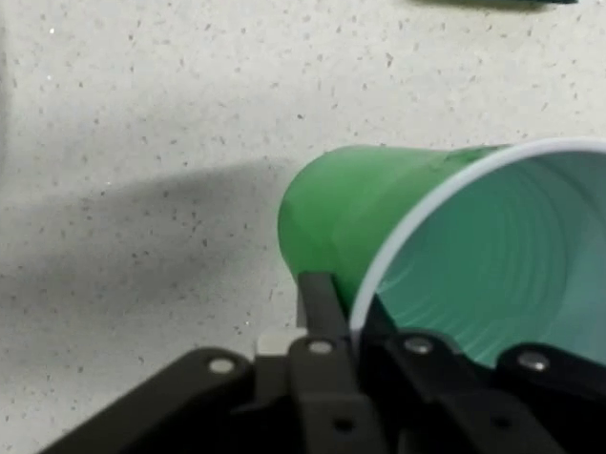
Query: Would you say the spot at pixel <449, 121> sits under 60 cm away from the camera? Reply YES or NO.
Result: YES
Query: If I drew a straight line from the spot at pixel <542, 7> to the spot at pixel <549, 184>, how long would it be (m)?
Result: About 0.160 m, straight-line.
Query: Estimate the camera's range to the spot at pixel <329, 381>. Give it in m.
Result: About 0.113 m from the camera.
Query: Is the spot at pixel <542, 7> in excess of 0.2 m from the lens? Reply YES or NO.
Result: YES
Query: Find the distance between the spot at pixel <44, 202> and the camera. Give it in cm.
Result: Depth: 29.1 cm.
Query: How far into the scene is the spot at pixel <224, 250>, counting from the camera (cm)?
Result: 32.8 cm or so.
